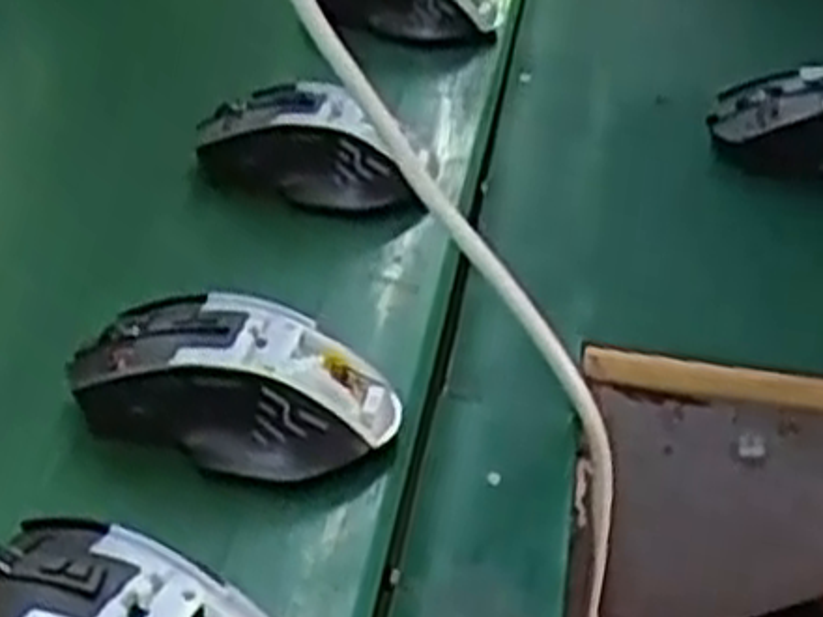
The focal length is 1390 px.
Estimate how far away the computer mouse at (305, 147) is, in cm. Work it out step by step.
Edge pixels: (196, 155), (408, 186)
Actual size ≈ 9.7 cm
Apparent size = √((408 − 196)² + (186 − 155)²) = 214 px
Depth = focal length × actual size ÷ apparent size = 1390 × 9.7 ÷ 214 = 63.0 cm
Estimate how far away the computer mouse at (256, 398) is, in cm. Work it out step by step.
Edge pixels: (92, 338), (395, 438)
Actual size ≈ 11.0 cm
Apparent size = √((395 − 92)² + (438 − 338)²) = 319 px
Depth = focal length × actual size ÷ apparent size = 1390 × 11.0 ÷ 319 = 47.9 cm
